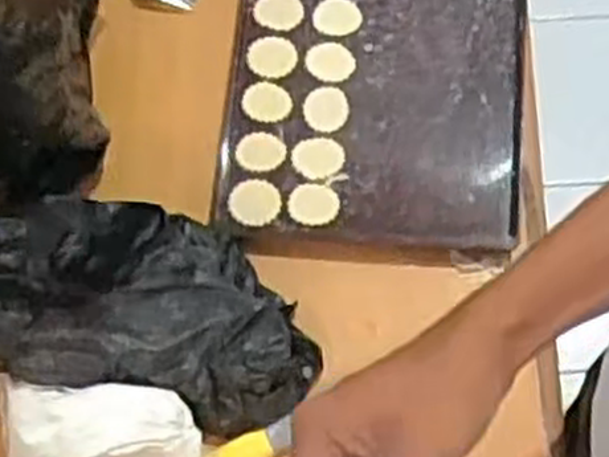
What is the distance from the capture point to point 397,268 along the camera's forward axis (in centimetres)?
80.6

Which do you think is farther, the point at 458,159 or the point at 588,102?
the point at 588,102

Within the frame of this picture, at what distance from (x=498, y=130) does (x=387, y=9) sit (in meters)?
0.15

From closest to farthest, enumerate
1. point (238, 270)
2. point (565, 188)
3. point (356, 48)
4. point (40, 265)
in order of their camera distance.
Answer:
1. point (40, 265)
2. point (238, 270)
3. point (356, 48)
4. point (565, 188)

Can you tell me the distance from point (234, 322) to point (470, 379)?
0.31 m

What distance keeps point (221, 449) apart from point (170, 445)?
0.04 meters

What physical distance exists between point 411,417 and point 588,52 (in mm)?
1370

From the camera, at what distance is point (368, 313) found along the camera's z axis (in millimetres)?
793

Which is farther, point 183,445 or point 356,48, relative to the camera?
point 356,48

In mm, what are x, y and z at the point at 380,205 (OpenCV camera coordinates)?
(61, -18, 832)

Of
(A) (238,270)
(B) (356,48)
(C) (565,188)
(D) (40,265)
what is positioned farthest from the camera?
(C) (565,188)

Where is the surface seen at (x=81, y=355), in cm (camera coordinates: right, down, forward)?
(-15.5, 8.9, 74.0)

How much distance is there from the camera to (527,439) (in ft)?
2.50

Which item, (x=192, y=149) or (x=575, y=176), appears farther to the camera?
(x=575, y=176)

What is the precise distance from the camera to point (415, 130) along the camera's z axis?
857mm

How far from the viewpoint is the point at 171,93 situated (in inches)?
35.66

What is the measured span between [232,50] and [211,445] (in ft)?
1.09

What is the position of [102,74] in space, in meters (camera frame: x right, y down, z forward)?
(-0.168, -0.129, 0.887)

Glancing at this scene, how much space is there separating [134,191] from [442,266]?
0.27 metres

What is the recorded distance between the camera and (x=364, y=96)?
0.87m

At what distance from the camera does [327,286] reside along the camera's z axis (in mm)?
803

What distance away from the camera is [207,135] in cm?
90.9

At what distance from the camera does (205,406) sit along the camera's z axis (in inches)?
29.63
